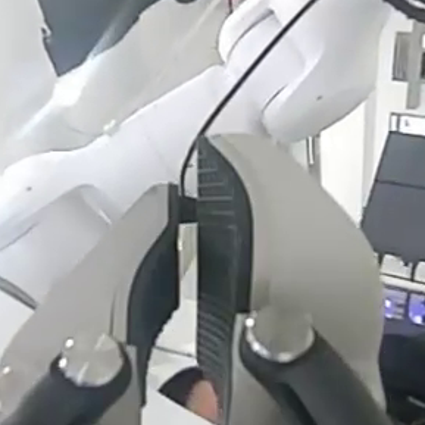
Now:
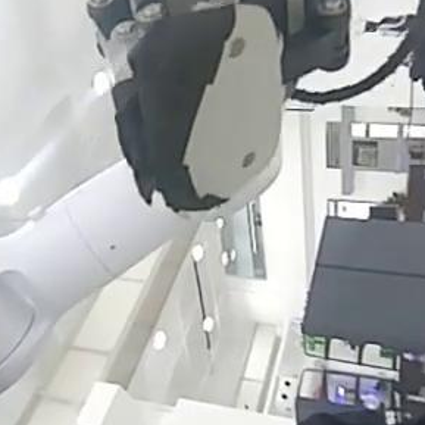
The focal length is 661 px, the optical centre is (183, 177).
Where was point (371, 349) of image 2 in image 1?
[424, 266]
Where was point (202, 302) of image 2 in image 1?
hidden
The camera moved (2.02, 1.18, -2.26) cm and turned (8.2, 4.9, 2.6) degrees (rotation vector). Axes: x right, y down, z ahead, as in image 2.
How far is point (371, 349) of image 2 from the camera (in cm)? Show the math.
Same point in image 1: (424, 266)
Lens distortion: small
With the camera's turn undone = (424, 266) rotated by (-8.2, -4.9, -2.6) degrees = (373, 351)
Shift in x = 373 - 371 = 2 px, too small to triangulate
Depth by eye ≈ 510.0 cm
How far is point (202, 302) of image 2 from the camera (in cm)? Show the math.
Same point in image 1: hidden, so can't triangulate
Depth by eye ≈ 643.8 cm
